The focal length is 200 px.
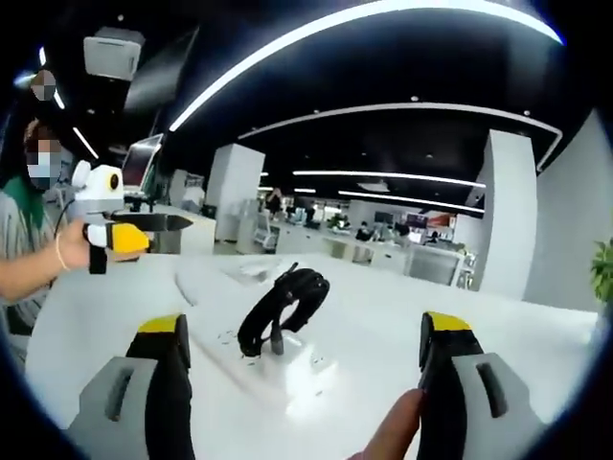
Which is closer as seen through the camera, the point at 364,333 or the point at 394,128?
the point at 364,333

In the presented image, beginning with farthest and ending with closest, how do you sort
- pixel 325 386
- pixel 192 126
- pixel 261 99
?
pixel 192 126 > pixel 261 99 > pixel 325 386

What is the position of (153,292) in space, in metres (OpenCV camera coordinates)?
(-0.291, 0.121, 0.294)

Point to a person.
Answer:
[21, 239]

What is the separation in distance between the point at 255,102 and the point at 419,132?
9.199ft

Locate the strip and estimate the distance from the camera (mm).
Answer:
(250,333), 137 mm

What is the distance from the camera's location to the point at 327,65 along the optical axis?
1.87 metres

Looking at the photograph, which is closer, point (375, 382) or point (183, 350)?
point (183, 350)

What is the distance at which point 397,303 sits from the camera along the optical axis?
0.51m

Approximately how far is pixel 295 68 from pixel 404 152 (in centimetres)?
260.4

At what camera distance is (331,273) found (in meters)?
0.76

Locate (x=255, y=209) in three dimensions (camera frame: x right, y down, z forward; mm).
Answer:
(-958, -386, 3774)

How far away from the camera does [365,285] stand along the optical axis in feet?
2.17

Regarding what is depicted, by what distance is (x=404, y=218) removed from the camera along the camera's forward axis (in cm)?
449.5

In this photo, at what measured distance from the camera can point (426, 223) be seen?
425.8cm

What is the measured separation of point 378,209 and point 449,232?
1.91m

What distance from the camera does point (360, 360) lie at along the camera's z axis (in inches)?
9.43

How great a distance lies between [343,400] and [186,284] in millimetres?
385

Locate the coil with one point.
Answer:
(284, 305)

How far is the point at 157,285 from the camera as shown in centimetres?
32.8
